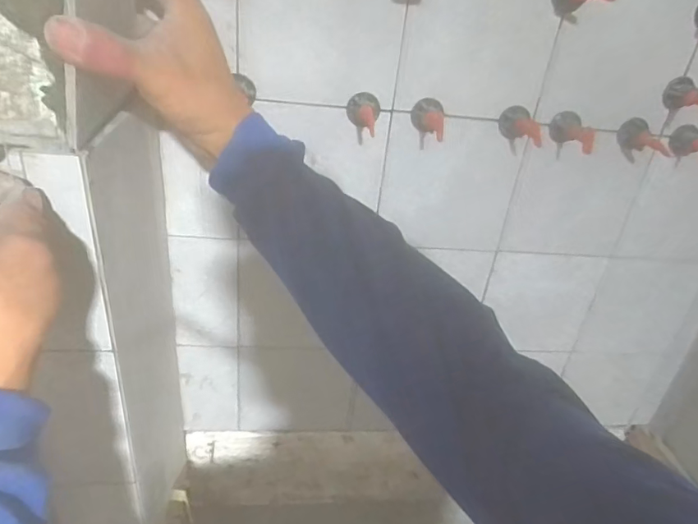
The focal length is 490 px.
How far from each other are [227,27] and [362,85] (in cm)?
13.1

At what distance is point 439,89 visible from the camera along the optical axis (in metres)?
0.48

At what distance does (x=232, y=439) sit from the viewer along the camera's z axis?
0.70m

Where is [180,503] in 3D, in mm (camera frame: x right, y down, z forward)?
(-199, 285, 576)

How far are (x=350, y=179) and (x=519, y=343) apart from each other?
33.2 cm

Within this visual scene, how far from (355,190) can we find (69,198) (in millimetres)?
288

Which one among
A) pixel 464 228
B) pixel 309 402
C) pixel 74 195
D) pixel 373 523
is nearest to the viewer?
pixel 74 195

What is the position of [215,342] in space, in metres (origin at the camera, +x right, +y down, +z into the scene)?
(-0.163, 0.098, 0.597)

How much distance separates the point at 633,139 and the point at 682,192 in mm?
105

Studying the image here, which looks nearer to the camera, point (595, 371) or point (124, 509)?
point (124, 509)

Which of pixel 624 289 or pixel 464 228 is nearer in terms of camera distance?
pixel 464 228

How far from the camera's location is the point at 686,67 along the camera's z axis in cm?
50.0

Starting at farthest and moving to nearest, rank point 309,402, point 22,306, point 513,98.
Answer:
point 309,402
point 513,98
point 22,306

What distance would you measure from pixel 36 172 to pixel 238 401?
0.43m

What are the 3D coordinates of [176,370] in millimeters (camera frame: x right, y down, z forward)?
(-214, 135, 607)

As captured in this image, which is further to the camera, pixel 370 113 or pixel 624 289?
pixel 624 289

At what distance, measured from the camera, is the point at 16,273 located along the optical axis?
0.23m

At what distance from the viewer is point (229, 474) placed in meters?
0.73

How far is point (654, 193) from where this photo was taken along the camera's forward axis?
56.1cm

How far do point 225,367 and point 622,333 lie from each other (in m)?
0.55

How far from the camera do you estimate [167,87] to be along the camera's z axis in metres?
0.29

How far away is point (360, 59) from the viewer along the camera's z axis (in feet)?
1.50

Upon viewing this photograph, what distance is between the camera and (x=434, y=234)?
1.842ft
